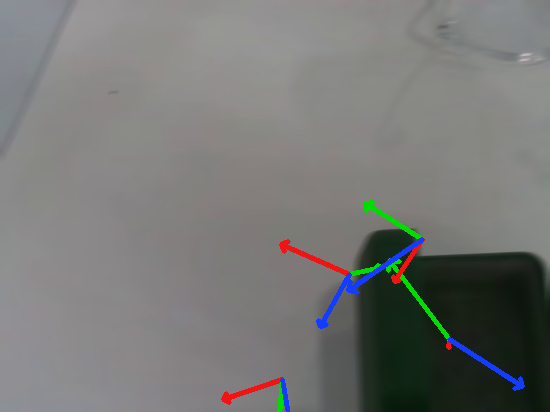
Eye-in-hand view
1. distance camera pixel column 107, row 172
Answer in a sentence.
The camera's distance to pixel column 107, row 172 comes out to 35.5 centimetres.
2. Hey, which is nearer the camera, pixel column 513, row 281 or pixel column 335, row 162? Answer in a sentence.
Of pixel column 513, row 281 and pixel column 335, row 162, nearest the camera position is pixel column 513, row 281.
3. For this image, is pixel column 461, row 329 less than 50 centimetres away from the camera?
Yes.
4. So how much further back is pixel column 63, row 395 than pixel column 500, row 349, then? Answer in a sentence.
From the camera, pixel column 63, row 395 is more distant than pixel column 500, row 349 by 6.0 centimetres.
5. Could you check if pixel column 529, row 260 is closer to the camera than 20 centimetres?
No.
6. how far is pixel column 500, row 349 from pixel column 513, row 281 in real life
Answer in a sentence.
Measured in 3D, the distance from pixel column 513, row 281 to pixel column 500, row 349 is 3.4 centimetres.
